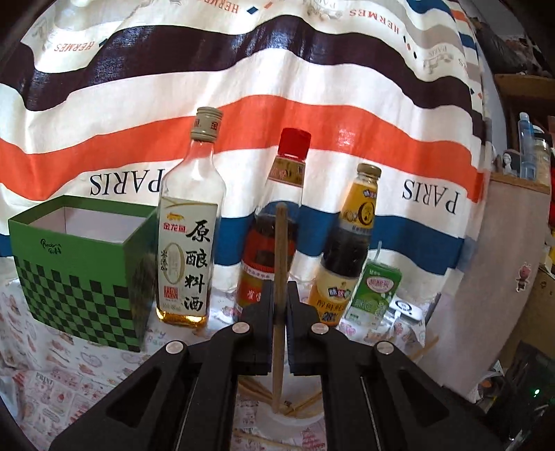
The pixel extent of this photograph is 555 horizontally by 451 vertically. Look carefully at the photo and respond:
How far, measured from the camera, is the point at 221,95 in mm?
224

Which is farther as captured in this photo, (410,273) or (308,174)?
(410,273)

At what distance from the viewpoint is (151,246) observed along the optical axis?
217 mm

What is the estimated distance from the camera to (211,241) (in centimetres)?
21.1

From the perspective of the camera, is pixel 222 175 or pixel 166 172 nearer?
pixel 222 175

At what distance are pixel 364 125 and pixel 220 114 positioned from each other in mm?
177

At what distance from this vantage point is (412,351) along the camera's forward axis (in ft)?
1.165

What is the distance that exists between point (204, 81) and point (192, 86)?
0.74 inches

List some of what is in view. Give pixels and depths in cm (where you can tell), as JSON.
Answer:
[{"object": "straw", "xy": [378, 252], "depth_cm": 32.5}, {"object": "single wooden chopstick", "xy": [279, 278]}, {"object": "striped sheet", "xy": [278, 87], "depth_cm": 20.7}, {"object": "little amber liquid", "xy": [189, 243], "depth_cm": 20.2}, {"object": "bench", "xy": [69, 375]}, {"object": "white cup", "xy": [278, 416]}]

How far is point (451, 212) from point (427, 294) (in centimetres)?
13.3

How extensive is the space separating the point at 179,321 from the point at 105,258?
13.4cm

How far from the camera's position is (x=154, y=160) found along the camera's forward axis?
0.809 feet

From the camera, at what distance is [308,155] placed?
0.863ft

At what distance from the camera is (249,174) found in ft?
0.755

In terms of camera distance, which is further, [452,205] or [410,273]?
[410,273]

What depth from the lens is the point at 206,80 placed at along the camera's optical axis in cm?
22.0

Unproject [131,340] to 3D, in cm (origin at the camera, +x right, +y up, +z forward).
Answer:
(-15.0, -11.3, 16.1)

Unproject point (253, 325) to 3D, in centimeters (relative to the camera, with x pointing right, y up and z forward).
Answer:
(-1.0, -3.9, 8.2)
